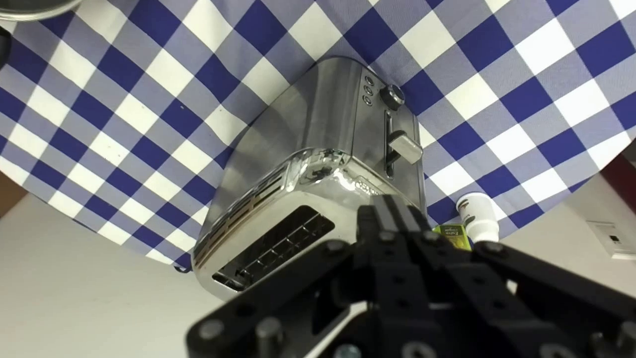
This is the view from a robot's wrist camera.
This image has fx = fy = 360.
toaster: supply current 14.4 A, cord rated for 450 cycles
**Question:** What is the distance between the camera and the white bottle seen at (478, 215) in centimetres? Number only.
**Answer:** 47

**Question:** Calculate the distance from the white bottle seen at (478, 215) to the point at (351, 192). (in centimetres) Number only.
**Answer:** 27

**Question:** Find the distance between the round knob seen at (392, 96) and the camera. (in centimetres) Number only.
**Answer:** 36

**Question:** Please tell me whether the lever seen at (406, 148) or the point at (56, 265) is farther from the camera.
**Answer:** point at (56, 265)

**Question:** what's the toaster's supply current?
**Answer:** 14.4 A

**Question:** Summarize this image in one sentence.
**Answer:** A wrist camera looks down at a shiny metal toaster on a blue and white checkered tablecloth, with a dark gripper at the bottom of the frame.

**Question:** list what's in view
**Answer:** toaster, checkered cloth, white bottle, yellow-green item, part of a metal container, gripper

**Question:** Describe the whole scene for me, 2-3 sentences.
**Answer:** A silver toaster with a slot on top and a lever and knob on one end sits on a blue and white checkered cloth. A black gripper reaches in from the bottom, with a small white bottle and a yellow-green item next to it. Part of a metal container shows in the upper left corner, and there are pale surfaces beyond the cloth.

